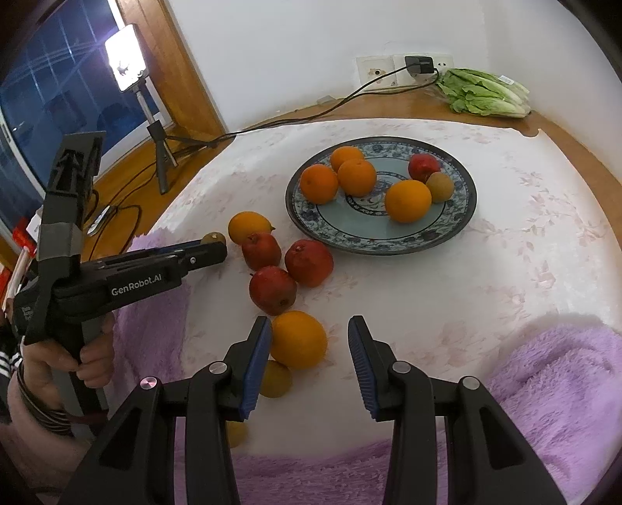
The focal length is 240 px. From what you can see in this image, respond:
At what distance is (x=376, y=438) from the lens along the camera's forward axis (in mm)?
103

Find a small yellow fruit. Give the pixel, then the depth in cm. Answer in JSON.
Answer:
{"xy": [277, 379], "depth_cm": 12.3}

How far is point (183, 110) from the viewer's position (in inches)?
15.41

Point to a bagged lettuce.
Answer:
(486,93)

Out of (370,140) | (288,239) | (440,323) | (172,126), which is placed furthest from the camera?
(172,126)

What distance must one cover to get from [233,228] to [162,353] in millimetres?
121

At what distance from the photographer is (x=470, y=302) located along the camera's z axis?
0.438 feet

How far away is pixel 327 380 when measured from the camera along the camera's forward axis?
5.20 inches

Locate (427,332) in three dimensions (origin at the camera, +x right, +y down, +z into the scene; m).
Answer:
(0.072, 0.045, 0.132)

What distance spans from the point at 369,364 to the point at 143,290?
121 millimetres

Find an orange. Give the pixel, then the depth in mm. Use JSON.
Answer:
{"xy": [298, 339], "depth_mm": 125}

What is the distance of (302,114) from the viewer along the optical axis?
17.20 inches

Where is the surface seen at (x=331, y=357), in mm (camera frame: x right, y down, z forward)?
(12, 60, 140)

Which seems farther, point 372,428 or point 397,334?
point 397,334

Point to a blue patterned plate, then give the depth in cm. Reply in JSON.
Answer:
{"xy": [447, 237], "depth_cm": 14.5}

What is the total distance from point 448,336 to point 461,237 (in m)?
0.083

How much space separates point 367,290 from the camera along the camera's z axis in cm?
16.1

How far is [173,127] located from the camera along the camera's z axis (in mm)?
411

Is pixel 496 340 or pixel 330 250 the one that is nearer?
pixel 496 340

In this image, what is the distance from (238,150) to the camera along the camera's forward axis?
1.252 feet

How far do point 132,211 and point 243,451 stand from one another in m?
0.509
